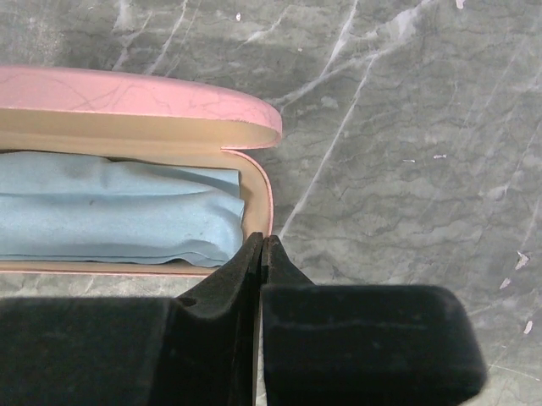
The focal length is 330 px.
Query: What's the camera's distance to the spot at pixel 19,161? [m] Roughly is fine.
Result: 0.15 metres
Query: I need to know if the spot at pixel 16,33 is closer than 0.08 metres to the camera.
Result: no
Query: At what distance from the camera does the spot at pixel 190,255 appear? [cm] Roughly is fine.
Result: 16 centimetres
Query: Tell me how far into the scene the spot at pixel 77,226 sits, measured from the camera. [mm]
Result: 156 millimetres
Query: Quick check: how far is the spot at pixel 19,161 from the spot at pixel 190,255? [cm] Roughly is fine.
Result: 9 centimetres
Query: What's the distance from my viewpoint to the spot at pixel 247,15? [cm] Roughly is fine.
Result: 17 centimetres
